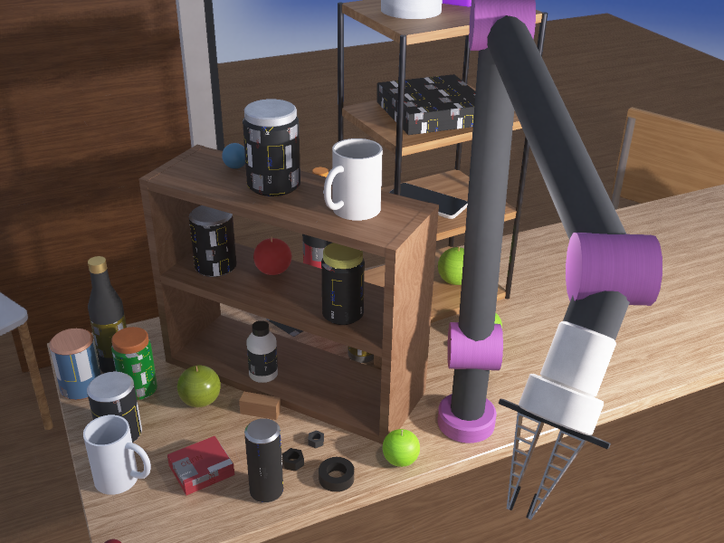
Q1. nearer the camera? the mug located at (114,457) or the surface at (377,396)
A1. mug located at (114,457)

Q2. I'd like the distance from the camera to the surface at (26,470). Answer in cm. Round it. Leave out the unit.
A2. 258

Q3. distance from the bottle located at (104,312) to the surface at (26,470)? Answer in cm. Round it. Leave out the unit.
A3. 138

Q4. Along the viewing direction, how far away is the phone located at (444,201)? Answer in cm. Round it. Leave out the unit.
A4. 166

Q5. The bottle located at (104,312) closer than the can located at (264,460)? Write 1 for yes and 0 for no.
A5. 0

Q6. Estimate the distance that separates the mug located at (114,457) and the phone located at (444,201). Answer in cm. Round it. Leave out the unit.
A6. 80

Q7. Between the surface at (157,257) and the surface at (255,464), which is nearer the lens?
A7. surface at (255,464)

